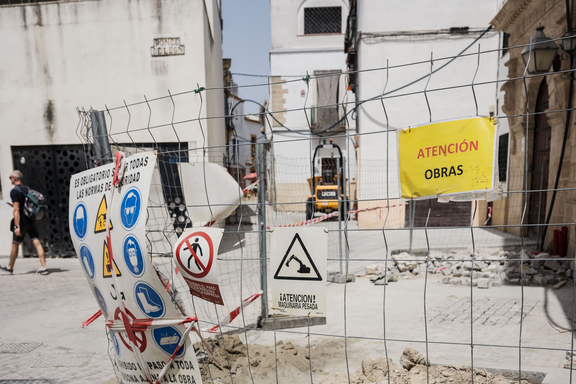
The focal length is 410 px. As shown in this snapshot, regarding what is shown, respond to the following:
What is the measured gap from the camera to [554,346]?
373 cm

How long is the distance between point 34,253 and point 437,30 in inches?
483

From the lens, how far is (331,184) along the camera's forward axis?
1541 centimetres

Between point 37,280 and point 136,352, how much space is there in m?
5.54

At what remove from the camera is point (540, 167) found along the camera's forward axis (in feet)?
29.5

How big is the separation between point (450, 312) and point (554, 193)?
283cm

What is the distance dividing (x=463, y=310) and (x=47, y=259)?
342 inches

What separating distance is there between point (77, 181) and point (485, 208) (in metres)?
11.7

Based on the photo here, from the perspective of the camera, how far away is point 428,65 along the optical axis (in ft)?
38.5

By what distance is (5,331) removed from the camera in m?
4.67

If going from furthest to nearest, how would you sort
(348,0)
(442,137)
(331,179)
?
1. (348,0)
2. (331,179)
3. (442,137)

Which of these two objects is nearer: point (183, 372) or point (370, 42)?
point (183, 372)

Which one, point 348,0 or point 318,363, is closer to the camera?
point 318,363

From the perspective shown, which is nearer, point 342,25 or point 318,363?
point 318,363

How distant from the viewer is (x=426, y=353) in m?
2.54

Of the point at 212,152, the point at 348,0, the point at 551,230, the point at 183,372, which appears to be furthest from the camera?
the point at 348,0

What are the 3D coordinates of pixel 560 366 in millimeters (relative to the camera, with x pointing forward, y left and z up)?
(3260, -2175, -1394)

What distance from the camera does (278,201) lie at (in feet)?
44.9

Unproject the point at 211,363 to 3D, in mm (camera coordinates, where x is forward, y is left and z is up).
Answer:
(3527, 656, -1475)

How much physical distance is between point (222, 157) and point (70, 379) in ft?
14.5

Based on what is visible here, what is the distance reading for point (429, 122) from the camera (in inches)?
86.8

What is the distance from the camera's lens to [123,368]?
2.94 metres

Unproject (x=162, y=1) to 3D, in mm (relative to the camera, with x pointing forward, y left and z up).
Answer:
(8906, 2738, 4139)
